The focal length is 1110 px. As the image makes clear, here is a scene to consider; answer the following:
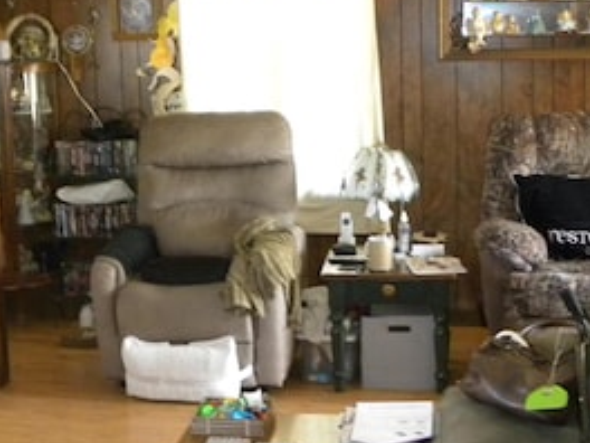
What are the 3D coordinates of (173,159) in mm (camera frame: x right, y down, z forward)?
(-563, -284, 5082)

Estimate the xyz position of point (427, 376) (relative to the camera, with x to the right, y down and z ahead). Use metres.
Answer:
(0.54, 0.63, 4.60)

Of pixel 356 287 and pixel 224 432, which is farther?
pixel 356 287

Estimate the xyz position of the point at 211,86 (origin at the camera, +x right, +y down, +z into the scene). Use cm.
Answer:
(-43, -69, 564)

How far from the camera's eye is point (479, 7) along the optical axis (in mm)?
5439

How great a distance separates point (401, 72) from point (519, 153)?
2.50ft

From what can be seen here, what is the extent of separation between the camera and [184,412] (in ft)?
14.2

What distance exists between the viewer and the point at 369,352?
4.61m

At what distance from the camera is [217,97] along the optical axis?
222 inches

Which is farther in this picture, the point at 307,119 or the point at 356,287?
the point at 307,119

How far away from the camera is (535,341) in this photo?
317cm

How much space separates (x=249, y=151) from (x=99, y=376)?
1214 millimetres

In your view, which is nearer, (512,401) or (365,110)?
(512,401)

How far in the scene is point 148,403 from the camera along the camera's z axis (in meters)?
4.44

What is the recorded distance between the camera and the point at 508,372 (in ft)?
9.54

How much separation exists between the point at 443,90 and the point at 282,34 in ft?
2.75

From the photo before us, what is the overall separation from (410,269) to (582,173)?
1.05 metres

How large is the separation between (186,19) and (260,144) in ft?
3.19

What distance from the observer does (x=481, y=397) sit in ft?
9.68

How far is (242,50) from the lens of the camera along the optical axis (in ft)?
18.3

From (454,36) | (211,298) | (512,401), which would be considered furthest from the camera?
(454,36)

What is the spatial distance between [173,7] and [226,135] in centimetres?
93

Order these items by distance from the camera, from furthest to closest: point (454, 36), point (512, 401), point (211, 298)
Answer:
point (454, 36) > point (211, 298) > point (512, 401)
